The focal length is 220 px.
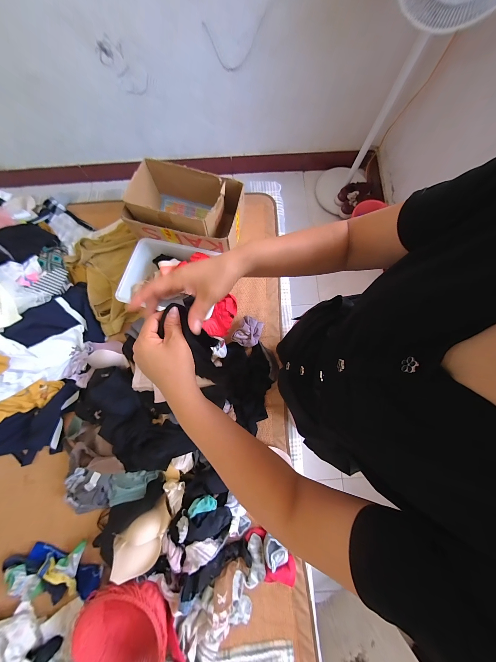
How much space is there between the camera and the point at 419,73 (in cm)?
97.4

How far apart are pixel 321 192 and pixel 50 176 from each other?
6.026ft

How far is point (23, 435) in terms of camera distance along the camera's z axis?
2.630 ft

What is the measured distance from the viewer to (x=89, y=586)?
0.718 m

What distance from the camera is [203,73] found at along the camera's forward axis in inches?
44.36

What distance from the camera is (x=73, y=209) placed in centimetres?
100.4

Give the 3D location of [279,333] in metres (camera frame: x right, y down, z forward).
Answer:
(0.127, 0.009, 0.895)

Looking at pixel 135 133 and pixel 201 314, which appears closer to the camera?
pixel 201 314

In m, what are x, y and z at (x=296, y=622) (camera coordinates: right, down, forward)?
(0.159, 0.948, 0.726)

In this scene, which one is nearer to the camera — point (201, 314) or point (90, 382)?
point (201, 314)

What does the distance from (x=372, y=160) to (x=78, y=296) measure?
183.3cm

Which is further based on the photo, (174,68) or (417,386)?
(174,68)

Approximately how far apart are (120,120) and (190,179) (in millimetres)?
923

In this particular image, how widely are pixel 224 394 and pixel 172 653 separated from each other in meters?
0.768

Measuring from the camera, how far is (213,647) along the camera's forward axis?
70.3 centimetres

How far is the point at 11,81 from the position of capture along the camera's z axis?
41.88 inches

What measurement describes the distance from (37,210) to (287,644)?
1.877 metres

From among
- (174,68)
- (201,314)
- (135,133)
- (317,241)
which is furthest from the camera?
(135,133)

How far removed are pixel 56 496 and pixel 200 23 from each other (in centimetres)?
194.6

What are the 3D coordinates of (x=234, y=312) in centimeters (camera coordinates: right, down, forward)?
(-5.3, -7.4, 91.0)

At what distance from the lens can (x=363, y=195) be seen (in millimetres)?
1400

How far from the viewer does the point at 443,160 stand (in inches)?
51.03

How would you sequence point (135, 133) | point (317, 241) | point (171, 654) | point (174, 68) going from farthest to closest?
point (135, 133), point (174, 68), point (171, 654), point (317, 241)
